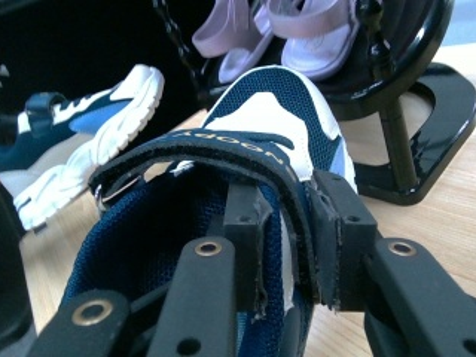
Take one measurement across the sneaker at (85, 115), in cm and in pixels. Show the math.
Actual size ≈ 18.7 cm
Opposite edges: (9, 190), (138, 64)
Size in the image = √((138 - 9)² + (190 - 64)²) = 180 px
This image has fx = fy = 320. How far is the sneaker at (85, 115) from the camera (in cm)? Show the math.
Depth = focal length × actual size / size in the image = 320 × 18.7 / 180 = 33.2 cm
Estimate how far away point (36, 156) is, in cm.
32.9
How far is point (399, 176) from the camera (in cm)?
24.9
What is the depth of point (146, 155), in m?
0.10
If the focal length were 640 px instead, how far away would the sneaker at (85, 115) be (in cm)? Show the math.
Depth = focal length × actual size / size in the image = 640 × 18.7 / 180 = 66.5 cm
